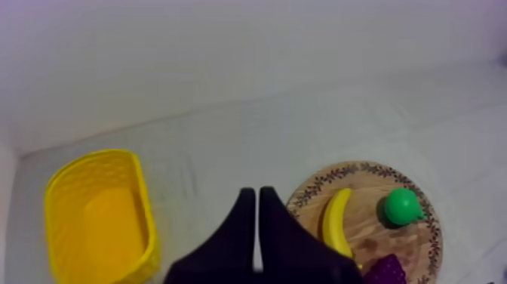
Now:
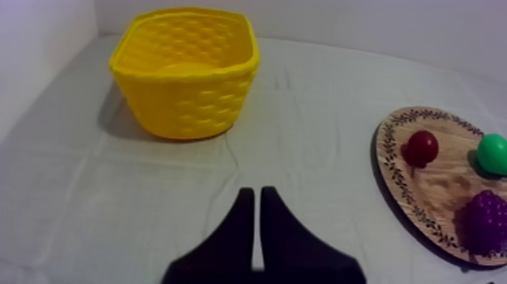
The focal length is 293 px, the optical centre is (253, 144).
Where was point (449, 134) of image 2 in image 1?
[356, 189]
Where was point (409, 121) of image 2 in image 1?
[313, 194]
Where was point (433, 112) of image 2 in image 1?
[340, 170]
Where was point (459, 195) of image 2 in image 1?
[365, 260]
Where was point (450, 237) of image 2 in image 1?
out of view
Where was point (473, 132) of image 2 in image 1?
[384, 175]
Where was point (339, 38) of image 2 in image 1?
[235, 94]
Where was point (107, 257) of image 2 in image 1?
out of view
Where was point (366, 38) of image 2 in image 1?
[263, 84]
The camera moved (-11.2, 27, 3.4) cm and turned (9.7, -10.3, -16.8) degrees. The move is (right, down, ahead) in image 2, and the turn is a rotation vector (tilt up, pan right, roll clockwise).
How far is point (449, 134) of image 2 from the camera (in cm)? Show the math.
Same point in image 1: (356, 189)
Lens distortion: too large to triangulate
Depth ≈ 45.8 cm
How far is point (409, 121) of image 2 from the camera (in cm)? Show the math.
Same point in image 1: (313, 194)
Lens distortion: too large to triangulate
Depth ≈ 46.4 cm
